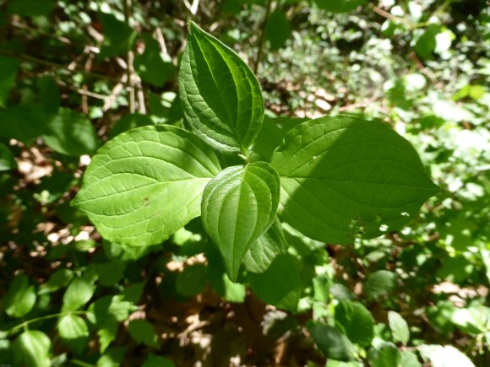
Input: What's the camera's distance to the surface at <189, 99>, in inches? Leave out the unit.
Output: 6.9
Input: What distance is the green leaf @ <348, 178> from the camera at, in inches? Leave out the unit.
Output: 6.9
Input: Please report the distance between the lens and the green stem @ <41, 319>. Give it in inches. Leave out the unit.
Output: 11.0
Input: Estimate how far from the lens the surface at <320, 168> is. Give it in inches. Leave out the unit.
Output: 7.0
